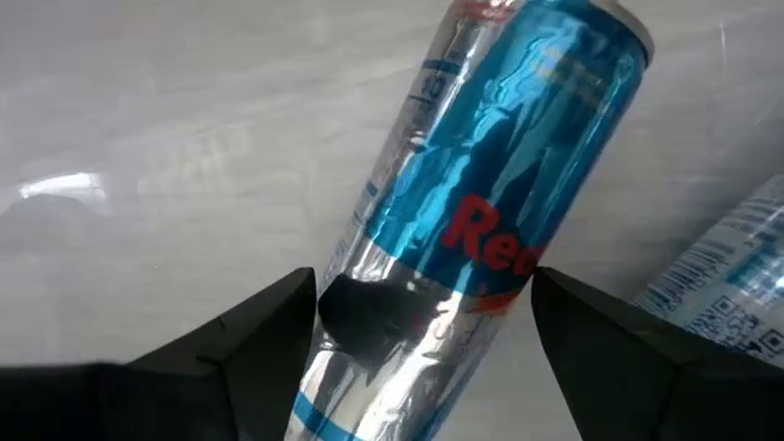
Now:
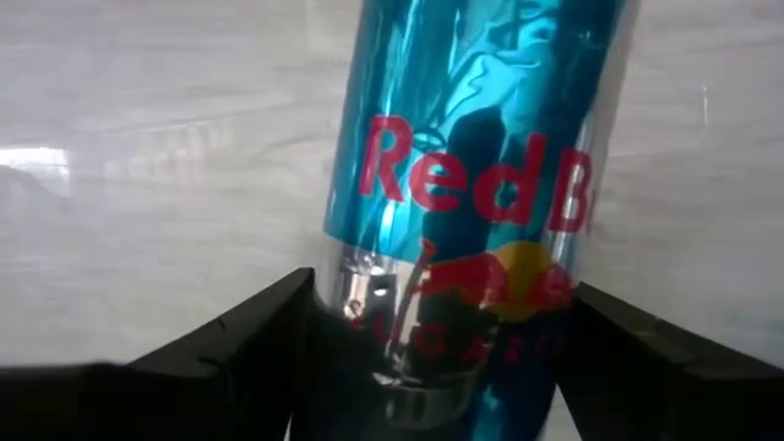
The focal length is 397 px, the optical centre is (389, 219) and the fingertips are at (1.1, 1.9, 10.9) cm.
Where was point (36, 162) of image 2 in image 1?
[73, 188]
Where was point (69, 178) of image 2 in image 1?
[106, 199]
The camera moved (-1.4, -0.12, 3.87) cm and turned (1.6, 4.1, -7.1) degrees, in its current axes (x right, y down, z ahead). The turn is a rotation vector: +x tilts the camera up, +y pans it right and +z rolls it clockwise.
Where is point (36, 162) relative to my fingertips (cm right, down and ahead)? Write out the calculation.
In image 1: (73, 188)
Lens distortion: small
With the camera's turn undone = (73, 188) rotated by (-1.6, -4.1, 7.1) degrees = (31, 155)
Disparity in y = 155 - 162 = -7 px, too small to triangulate
Estimated depth ≈ 12.9 cm
Right of the camera = (x - centre x) · depth / focal length = (36 - 389) · 12.9 / 397 = -11.5 cm
Down from the camera = (y - centre y) · depth / focal length = (162 - 219) · 12.9 / 397 = -1.9 cm
Offset = (right, down, depth) - fingertips = (-11.5, -1.9, 12.9) - (1.1, 1.9, 10.9) = (-12.6, -3.8, 2.0) cm
Is that point where the fingertips would close? no
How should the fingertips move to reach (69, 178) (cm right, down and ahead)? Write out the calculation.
In image 1: (106, 199)
Lens distortion: small
With the camera's turn undone = (106, 199) rotated by (-1.6, -4.1, 7.1) degrees = (66, 171)
Disparity in y = 171 - 178 = -7 px, too small to triangulate
Estimated depth ≈ 12.8 cm
Right of the camera ≈ -10.5 cm
Down from the camera ≈ -1.3 cm
Offset = (right, down, depth) - fingertips = (-10.5, -1.3, 12.8) - (1.1, 1.9, 10.9) = (-11.6, -3.2, 1.9) cm
Is that point where the fingertips would close? no
